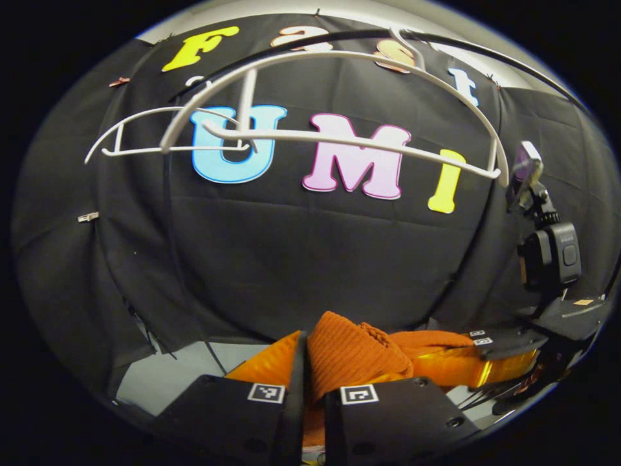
> Depth to point (254,101), please. Answer in cm. Roughly is fine. Say it as you would aloud.
fifty-four centimetres
> From this vantage point, how far off is point (175,290)? Answer in cm. Roughly is fine. Say it as you would aloud.
seventy-nine centimetres
> In this picture, how far from the camera is point (219,259)? Answer in cm. Roughly is fine. Say it as you would aloud.
seventy-one centimetres
> Check whether the distance from the camera to point (348,208) exceeds 100 centimetres. Answer yes or no.
no
